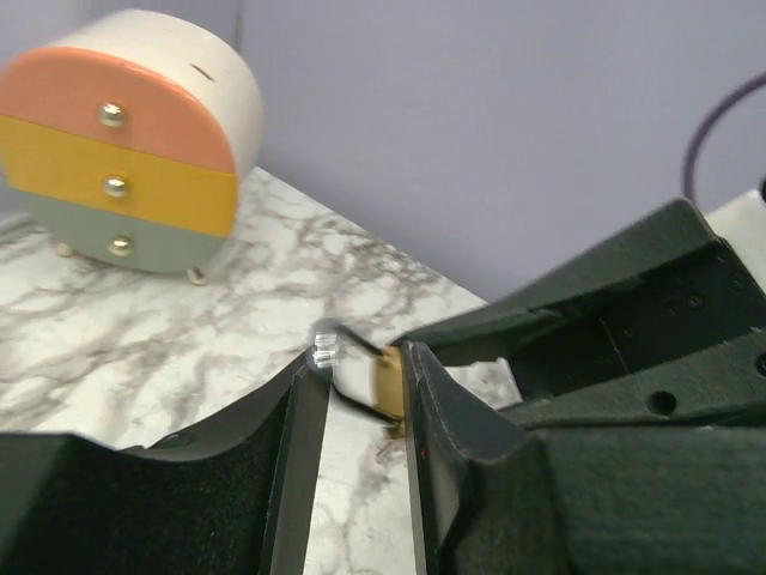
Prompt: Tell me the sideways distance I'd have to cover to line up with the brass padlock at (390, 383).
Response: right by 0.8 centimeters

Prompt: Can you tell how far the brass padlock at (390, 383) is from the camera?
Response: 15.8 centimeters

